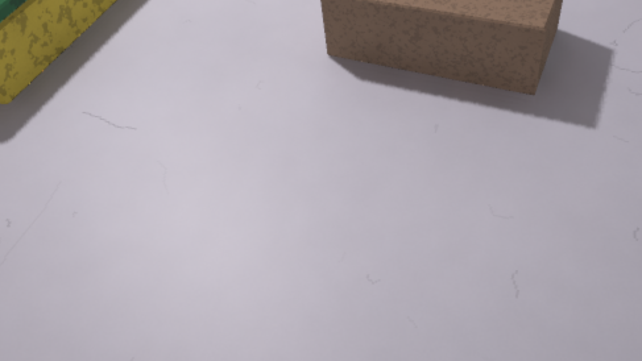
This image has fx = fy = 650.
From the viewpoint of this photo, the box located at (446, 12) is 0.243 meters away.
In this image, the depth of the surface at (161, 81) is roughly 0.285 meters.
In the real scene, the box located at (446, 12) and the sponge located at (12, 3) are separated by 0.179 meters, point to point.
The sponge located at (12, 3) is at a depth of 0.273 meters.
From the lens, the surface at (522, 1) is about 0.241 meters away.
